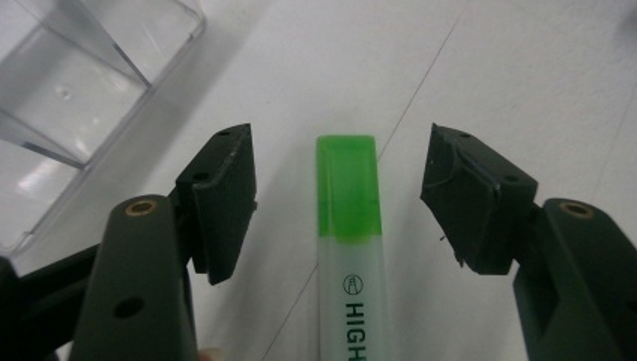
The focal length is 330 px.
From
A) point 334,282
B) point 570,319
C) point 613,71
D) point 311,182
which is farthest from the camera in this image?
point 613,71

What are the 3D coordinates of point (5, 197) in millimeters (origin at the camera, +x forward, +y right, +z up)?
(126, -122, -7)

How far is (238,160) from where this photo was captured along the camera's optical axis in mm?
92

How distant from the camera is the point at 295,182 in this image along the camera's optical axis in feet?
0.447

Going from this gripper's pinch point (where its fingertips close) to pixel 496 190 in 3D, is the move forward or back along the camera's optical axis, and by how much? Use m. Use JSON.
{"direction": "back", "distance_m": 0.031}

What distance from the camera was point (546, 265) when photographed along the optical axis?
0.070 m

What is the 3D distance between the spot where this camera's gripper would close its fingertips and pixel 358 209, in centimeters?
2.2

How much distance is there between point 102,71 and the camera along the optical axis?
0.140 meters

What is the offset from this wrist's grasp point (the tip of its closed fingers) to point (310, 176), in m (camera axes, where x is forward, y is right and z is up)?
(0.030, -0.008, -0.003)

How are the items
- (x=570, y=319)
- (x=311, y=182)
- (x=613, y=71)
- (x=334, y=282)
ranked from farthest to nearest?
(x=613, y=71) → (x=311, y=182) → (x=334, y=282) → (x=570, y=319)

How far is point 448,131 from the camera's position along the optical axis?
104mm

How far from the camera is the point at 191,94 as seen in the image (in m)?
0.141

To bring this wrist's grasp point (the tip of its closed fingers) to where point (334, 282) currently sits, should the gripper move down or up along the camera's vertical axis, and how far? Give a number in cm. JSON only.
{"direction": "down", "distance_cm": 4.0}

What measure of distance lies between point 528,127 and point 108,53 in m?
0.192

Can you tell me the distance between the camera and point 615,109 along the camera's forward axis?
0.157m

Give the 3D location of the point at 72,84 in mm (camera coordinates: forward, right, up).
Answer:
(138, -105, 41)

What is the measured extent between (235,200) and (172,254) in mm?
30

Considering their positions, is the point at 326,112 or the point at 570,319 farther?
the point at 326,112

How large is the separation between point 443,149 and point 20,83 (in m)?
0.171

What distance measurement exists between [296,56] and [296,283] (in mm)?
99

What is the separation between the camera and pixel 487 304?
13.0 cm

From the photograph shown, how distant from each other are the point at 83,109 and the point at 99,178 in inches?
1.24

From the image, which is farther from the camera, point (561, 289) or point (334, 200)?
point (334, 200)

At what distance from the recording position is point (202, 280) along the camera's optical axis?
12.5 cm

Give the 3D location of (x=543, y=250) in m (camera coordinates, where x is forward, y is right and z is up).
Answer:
(0.071, 0.049, -0.015)

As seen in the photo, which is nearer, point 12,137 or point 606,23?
point 12,137

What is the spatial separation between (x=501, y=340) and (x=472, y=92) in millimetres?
107
